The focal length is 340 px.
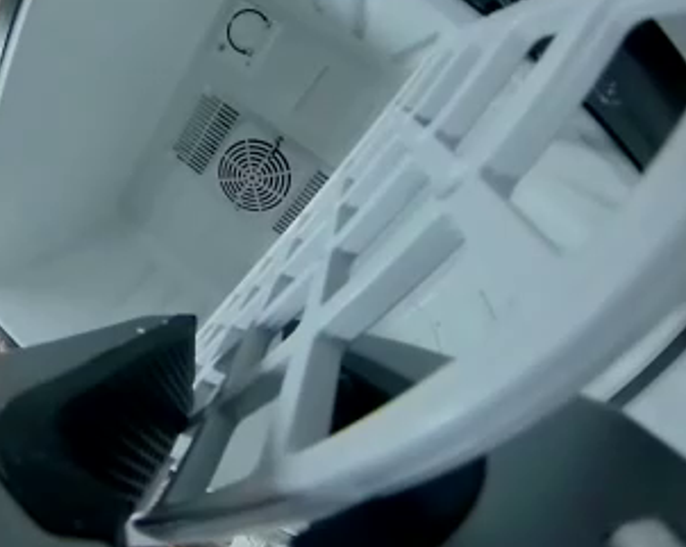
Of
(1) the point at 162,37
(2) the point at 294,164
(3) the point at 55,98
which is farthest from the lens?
(2) the point at 294,164

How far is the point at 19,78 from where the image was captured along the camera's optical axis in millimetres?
119

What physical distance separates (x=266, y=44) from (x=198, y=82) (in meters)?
0.085

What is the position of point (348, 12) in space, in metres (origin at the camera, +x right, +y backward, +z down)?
(0.013, -0.180, -0.161)

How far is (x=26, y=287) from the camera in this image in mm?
249

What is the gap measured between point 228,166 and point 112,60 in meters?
0.168

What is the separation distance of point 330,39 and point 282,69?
55 mm

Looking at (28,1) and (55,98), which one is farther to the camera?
(55,98)

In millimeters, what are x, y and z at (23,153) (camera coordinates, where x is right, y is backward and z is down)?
(-224, -167, -70)

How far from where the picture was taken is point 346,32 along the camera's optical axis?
0.253m

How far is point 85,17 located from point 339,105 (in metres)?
0.234

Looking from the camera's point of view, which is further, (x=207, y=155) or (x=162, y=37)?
(x=207, y=155)

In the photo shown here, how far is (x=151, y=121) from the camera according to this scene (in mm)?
301

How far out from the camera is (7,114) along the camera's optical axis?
0.131 m

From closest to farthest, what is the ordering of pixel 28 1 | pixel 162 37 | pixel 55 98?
pixel 28 1, pixel 55 98, pixel 162 37

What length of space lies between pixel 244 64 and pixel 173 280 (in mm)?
271

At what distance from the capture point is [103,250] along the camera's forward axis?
1.118 ft

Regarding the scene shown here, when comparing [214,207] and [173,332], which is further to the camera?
[214,207]

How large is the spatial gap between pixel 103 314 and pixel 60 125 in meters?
0.198

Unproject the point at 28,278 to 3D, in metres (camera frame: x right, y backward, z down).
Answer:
(-0.294, -0.254, 0.028)

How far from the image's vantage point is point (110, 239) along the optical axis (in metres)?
0.355

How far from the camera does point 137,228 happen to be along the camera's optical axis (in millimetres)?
382

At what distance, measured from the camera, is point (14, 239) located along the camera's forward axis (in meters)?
0.222
